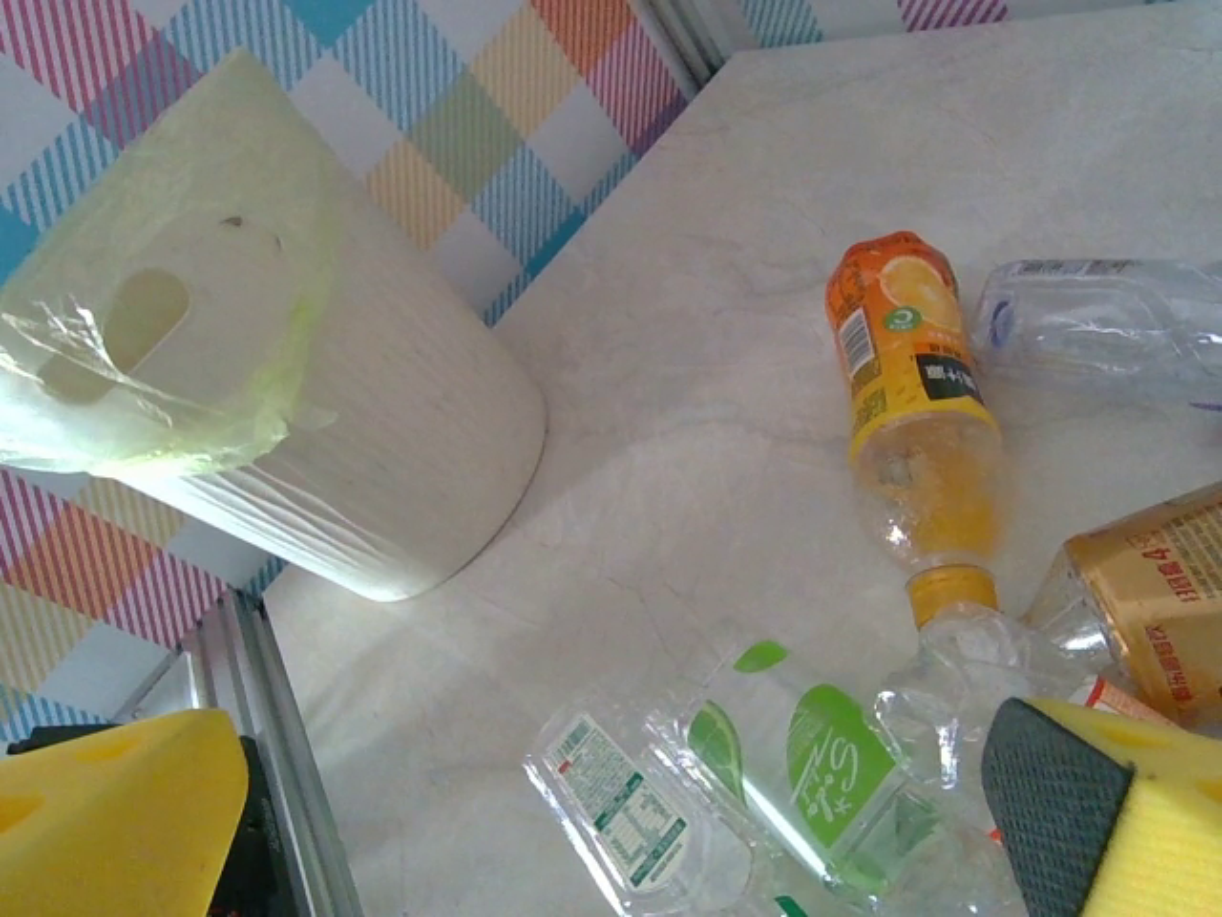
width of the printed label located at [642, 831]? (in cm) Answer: 2.8 cm
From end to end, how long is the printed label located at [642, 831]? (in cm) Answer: 7.3 cm
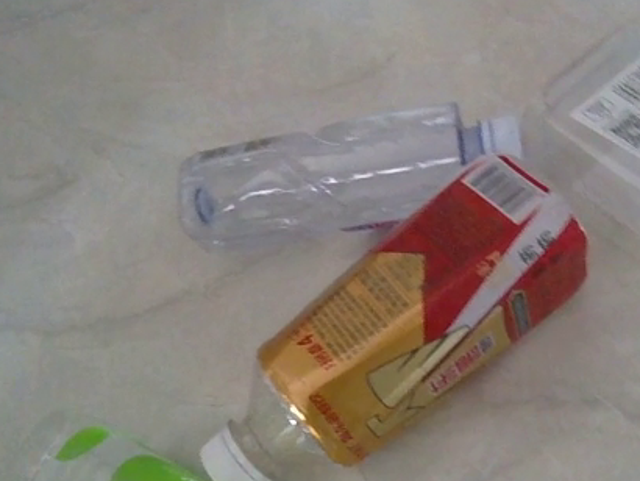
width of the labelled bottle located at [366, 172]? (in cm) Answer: 5.5 cm
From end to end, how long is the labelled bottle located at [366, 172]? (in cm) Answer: 18.0 cm
